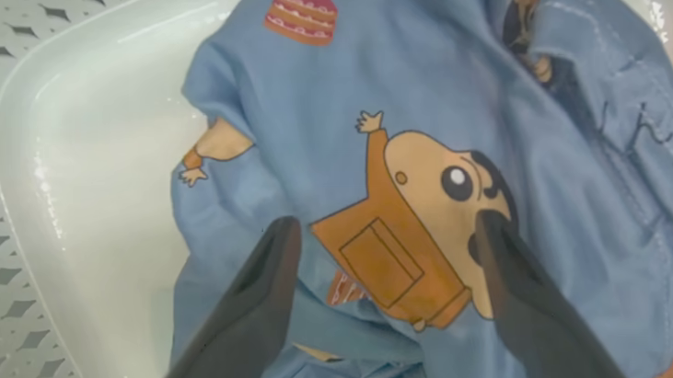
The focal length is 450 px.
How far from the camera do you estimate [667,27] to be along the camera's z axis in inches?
5.90

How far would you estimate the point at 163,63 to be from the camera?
0.143 meters

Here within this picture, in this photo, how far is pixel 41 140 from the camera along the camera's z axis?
148 millimetres

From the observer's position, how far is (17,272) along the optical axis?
0.153 metres

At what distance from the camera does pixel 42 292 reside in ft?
0.515

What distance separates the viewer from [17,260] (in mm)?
153

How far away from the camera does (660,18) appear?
14.9 cm
